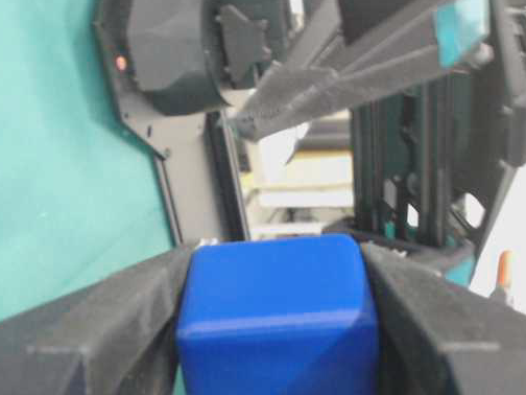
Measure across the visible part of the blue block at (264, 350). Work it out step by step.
Actual size ≈ 3.9 cm
Endpoints: (179, 353), (377, 348)
Apparent size = √((377 − 179)² + (353 − 348)²) = 198 px
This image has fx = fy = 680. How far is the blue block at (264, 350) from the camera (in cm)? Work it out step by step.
Depth = focal length × actual size / apparent size = 680 × 3.9 / 198 = 13.4 cm
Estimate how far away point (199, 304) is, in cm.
14.0
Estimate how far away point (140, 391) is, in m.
0.122
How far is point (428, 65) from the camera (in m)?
0.211
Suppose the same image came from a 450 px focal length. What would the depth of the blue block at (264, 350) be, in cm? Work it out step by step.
Depth = focal length × actual size / apparent size = 450 × 3.9 / 198 = 8.9 cm
